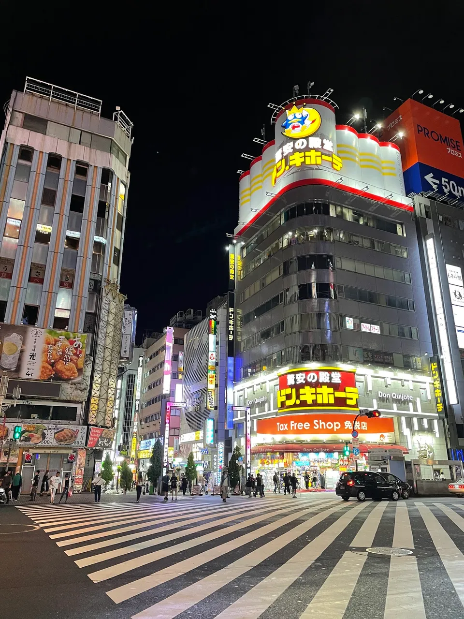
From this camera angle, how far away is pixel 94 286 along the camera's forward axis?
4347 centimetres

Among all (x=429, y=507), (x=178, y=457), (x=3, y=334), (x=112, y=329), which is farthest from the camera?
(x=178, y=457)

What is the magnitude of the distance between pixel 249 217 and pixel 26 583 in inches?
2095

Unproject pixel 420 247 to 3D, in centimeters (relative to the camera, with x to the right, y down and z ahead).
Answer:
(2207, -721, 5031)

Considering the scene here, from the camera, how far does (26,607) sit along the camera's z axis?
5.45m

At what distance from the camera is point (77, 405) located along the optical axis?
38.9m

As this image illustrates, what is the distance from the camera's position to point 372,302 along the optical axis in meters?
45.0

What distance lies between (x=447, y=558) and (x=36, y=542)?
9.24 meters

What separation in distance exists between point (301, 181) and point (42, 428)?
1392 inches

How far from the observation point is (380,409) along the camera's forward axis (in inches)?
1679

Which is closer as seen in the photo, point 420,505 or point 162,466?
point 420,505

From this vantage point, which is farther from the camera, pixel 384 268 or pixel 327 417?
pixel 384 268

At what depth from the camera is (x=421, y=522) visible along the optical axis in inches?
541

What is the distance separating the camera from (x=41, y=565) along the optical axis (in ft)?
26.0

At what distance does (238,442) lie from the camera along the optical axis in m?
51.7

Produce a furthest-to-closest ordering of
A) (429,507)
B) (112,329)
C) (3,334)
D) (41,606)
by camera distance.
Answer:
(112,329), (3,334), (429,507), (41,606)

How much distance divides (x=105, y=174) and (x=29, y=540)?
4258 cm

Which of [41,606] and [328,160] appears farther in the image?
[328,160]

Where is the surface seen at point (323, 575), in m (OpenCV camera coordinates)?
(1.46, 4.27, 6.90)

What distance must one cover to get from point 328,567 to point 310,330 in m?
35.4

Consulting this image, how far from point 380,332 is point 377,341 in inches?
43.4

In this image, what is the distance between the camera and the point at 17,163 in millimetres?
43562

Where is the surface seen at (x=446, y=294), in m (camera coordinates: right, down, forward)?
(24.03, -1.70, 48.12)
